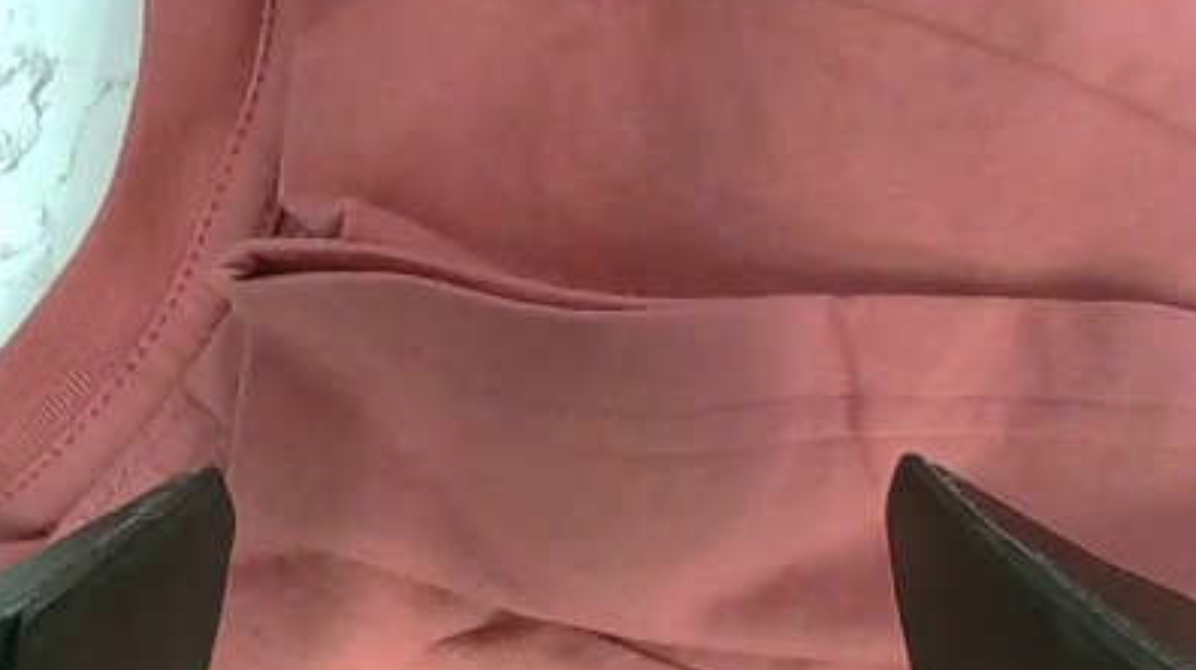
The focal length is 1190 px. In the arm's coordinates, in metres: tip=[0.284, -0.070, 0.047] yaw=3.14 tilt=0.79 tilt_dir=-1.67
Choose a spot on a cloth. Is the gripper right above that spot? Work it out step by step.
Cloth: at (726, 67)
Where the gripper would land: (541, 466)
Gap right in the picture ≈ 0.027 m
Gap up in the picture ≈ 0.057 m
Picture right, in the arm's axes = (cos(yaw), sin(yaw)) = (cos(3.14), sin(3.14)) = (-1.000, 0.002)
Picture up, in the arm's axes = (-sin(yaw), cos(yaw)) = (-0.002, -1.000)
Move = gap right × picture right + gap up × picture up = 0.027 × (-1.000, 0.002) + 0.057 × (-0.002, -1.000) = (-0.027, -0.057) m
Goal = tip + move = (0.284, -0.070) + (-0.027, -0.057) = (0.257, -0.127) m
Length of the move = √((-0.027)² + (-0.057)²) = 0.063 m
Lined up (within 0.02 m)? 0.063 ≥ 0.02, so no
